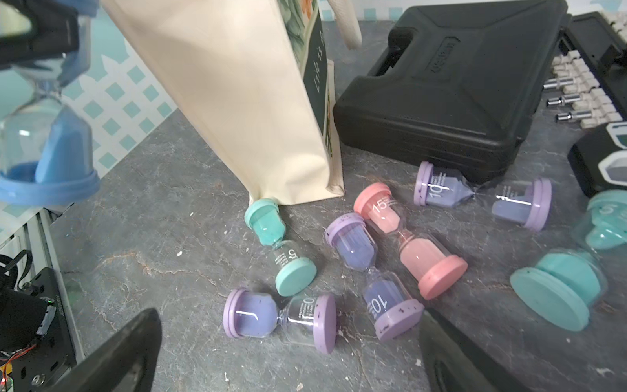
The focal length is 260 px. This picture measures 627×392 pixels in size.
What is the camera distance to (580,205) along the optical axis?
0.727ft

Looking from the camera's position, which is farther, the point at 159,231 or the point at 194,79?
the point at 159,231

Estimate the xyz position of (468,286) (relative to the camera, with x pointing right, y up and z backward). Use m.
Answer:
(0.117, -0.064, -0.217)

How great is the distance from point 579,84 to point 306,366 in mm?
328

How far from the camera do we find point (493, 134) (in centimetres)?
24.4

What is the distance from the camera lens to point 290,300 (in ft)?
0.839

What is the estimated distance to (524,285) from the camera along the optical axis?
20.3 cm

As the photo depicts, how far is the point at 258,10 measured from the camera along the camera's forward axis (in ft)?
0.523

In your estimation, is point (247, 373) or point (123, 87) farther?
point (123, 87)

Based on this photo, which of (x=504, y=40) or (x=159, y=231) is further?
(x=159, y=231)

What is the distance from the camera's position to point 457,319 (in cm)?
20.7

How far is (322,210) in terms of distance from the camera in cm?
28.4

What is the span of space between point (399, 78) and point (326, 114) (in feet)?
0.285

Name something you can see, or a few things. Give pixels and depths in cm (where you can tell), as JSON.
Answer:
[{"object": "table", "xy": [164, 204], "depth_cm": 39.0}, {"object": "blue hourglass", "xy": [45, 134]}, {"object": "loose hourglasses", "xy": [408, 244], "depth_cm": 23.8}]

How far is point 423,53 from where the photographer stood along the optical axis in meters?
0.297

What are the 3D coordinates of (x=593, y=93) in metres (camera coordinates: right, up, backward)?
(0.239, 0.083, -0.245)

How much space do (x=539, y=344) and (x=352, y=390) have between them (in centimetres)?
12.5

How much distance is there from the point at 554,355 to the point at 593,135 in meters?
0.167
